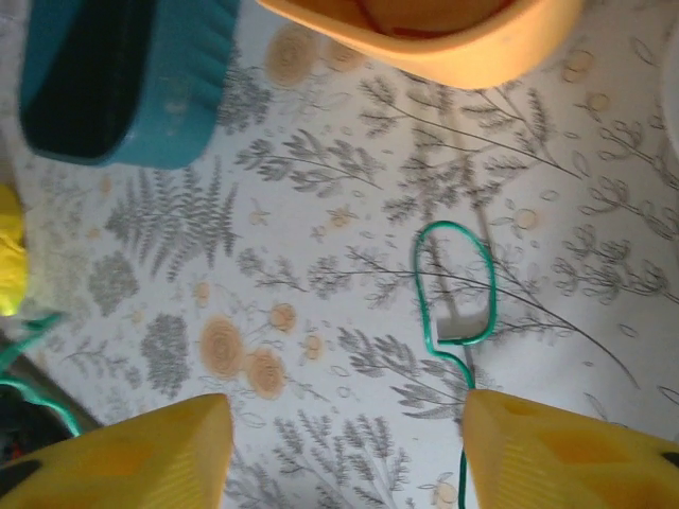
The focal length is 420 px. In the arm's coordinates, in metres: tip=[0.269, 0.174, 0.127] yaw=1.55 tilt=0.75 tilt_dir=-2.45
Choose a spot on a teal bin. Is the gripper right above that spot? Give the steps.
Teal bin: at (123, 76)
Going straight down, the gripper lands at: (475, 351)
Offset right in the image ~ -0.272 m
Offset up in the image ~ 0.211 m
Image right, in the arm's axes = (cos(yaw), sin(yaw)) = (cos(1.55), sin(1.55)) = (0.021, 1.000)
Image up, in the arm's axes = (-sin(yaw), cos(yaw)) = (-1.000, 0.021)
Move = offset right * image right + offset up * image up = -0.272 * (0.021, 1.000) + 0.211 * (-1.000, 0.021) = (-0.217, -0.268) m
Target = tip + move = (0.269, 0.174) + (-0.217, -0.268) = (0.052, -0.094) m
Length of the move = sqrt((-0.217)**2 + (-0.268)**2) = 0.345 m
Lined up (within 0.02 m)? 0.345 >= 0.02, so no
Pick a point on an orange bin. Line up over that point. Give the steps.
Orange bin: at (489, 52)
Going straight down, the gripper lands at: (475, 351)
Offset right in the image ~ 0.025 m
Offset up in the image ~ 0.109 m
Image right, in the arm's axes = (cos(yaw), sin(yaw)) = (cos(1.55), sin(1.55)) = (0.021, 1.000)
Image up, in the arm's axes = (-sin(yaw), cos(yaw)) = (-1.000, 0.021)
Move = offset right * image right + offset up * image up = 0.025 * (0.021, 1.000) + 0.109 * (-1.000, 0.021) = (-0.108, 0.027) m
Target = tip + move = (0.269, 0.174) + (-0.108, 0.027) = (0.161, 0.201) m
Length of the move = sqrt((-0.108)**2 + 0.027**2) = 0.111 m
Already lined up (within 0.02 m)? 0.111 >= 0.02, so no
